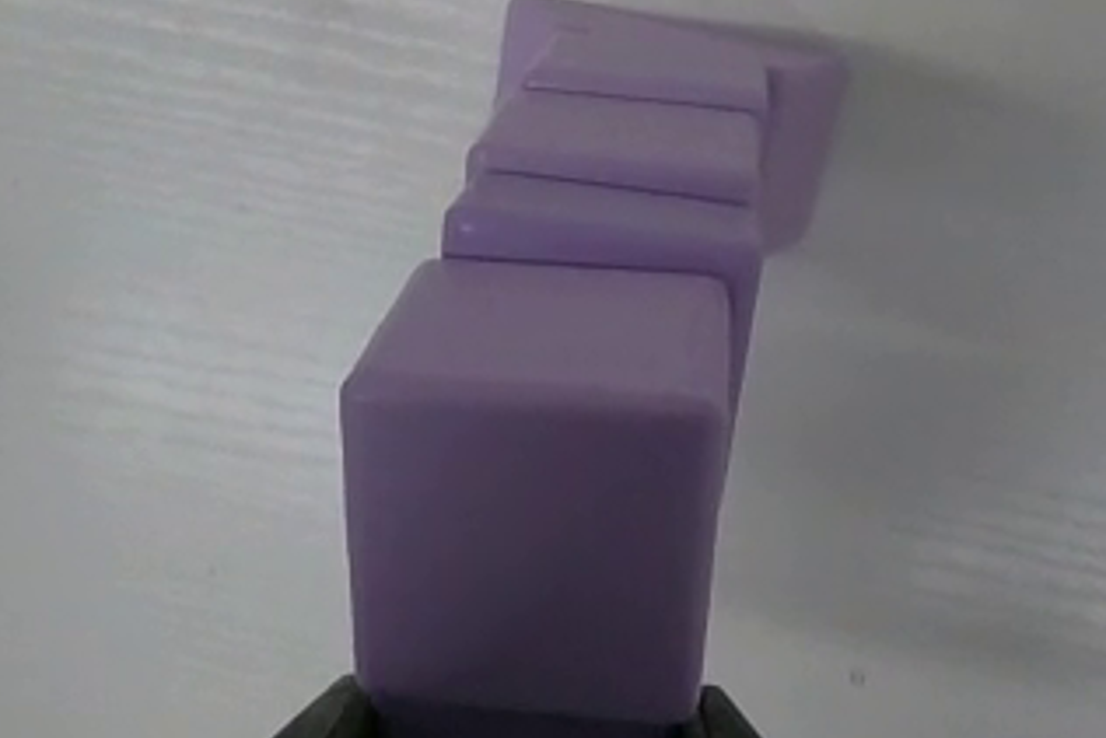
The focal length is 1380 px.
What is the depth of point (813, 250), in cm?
22.6
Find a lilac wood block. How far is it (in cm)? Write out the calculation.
Position in the image: (558, 134)
Edges: (487, 129), (759, 159)
Size in the image = √((759 - 487)² + (159 - 129)²) = 274 px
Real size ≈ 2.9 cm
Depth = focal length · real size / size in the image = 1380 · 2.9 / 274 = 14.6 cm
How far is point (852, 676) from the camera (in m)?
0.264
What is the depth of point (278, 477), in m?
0.256
